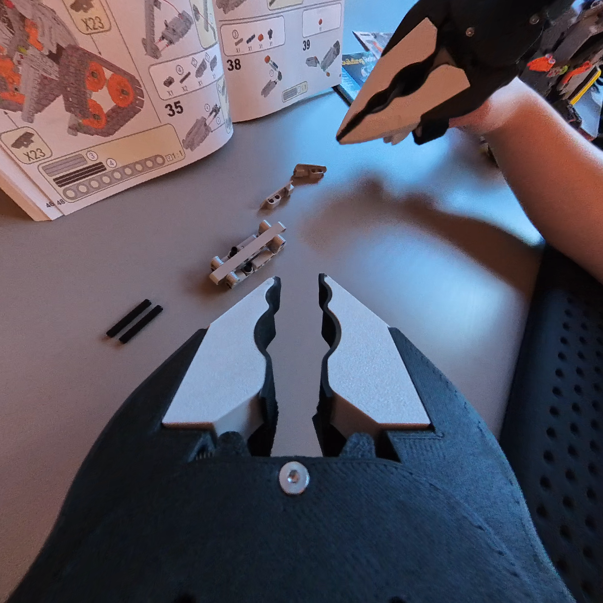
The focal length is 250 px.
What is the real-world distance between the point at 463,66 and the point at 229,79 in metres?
0.193

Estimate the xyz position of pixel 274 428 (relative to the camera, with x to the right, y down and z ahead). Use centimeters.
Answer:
(-1.8, 8.7, 17.2)

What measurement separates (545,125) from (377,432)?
36.8 centimetres

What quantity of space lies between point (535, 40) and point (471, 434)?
283 mm

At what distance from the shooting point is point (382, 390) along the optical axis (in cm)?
7.2

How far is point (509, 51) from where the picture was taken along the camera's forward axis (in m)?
0.186

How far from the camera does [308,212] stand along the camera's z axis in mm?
247

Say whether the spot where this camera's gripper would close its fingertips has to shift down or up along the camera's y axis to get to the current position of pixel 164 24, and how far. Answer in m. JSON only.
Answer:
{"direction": "up", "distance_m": 0.160}

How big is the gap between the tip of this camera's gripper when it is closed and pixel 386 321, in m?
0.116

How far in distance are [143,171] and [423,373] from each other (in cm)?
23.3

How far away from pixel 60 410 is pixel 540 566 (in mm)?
202

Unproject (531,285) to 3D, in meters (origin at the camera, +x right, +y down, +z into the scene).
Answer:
(0.289, -0.020, 0.318)

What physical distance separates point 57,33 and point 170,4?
0.067m

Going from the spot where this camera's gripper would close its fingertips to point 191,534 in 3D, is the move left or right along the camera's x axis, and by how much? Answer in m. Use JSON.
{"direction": "left", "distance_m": 0.018}

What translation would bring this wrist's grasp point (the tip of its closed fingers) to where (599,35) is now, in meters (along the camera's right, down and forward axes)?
(0.340, -0.289, 0.135)

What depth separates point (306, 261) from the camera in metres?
0.227

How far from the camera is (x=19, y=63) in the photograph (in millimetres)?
135

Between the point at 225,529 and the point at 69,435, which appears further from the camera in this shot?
the point at 69,435

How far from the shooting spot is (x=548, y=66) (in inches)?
11.65

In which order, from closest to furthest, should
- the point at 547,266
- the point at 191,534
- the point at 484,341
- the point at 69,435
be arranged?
the point at 191,534 < the point at 69,435 < the point at 484,341 < the point at 547,266

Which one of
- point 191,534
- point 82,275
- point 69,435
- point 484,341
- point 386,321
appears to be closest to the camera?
point 191,534

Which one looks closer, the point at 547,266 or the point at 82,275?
the point at 82,275

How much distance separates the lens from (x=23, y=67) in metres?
0.137

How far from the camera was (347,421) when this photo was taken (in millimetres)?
69

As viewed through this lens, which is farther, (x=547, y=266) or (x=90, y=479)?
(x=547, y=266)

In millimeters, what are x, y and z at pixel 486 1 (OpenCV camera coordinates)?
(134, -218, 183)

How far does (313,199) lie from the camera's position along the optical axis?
0.835ft
